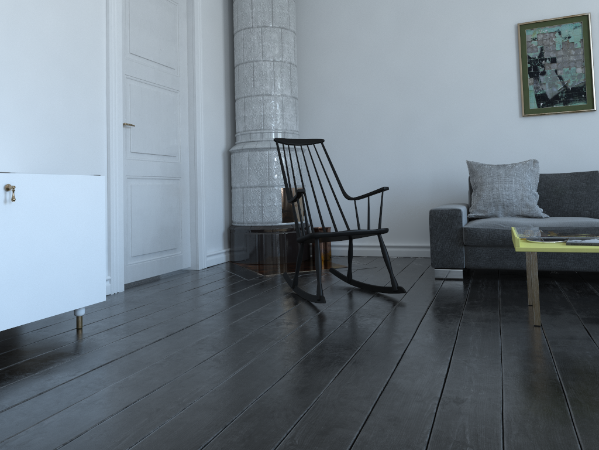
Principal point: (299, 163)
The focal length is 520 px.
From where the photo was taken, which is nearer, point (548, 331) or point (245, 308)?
point (548, 331)

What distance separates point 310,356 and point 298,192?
111cm

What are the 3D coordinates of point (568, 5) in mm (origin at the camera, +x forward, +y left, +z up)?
(4350, -2275, 1331)

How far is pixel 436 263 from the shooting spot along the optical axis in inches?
139

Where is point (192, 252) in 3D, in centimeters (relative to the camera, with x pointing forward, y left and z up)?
(432, 90, -74)

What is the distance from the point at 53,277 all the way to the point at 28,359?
35 centimetres

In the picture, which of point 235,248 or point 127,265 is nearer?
point 127,265

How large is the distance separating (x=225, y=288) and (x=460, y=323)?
5.31 feet

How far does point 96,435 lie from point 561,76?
4309 millimetres

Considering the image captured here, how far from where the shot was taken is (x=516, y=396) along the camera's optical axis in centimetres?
153

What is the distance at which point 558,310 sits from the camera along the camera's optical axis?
255cm

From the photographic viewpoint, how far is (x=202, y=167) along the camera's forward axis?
174 inches

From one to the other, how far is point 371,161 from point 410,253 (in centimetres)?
92

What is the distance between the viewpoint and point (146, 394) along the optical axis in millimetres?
1623

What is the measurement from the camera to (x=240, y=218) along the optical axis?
4.64 meters

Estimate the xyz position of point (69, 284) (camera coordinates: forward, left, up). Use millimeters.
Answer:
(2314, 1034, -543)

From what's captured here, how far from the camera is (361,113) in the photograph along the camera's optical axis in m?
4.95

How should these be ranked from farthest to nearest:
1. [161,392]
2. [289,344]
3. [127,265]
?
[127,265]
[289,344]
[161,392]

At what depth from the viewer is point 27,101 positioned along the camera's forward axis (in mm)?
2817

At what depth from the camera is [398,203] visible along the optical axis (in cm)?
479

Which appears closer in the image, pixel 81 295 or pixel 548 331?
pixel 548 331

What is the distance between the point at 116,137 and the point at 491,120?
3.11 m

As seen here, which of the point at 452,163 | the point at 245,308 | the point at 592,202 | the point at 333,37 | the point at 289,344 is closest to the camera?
the point at 289,344
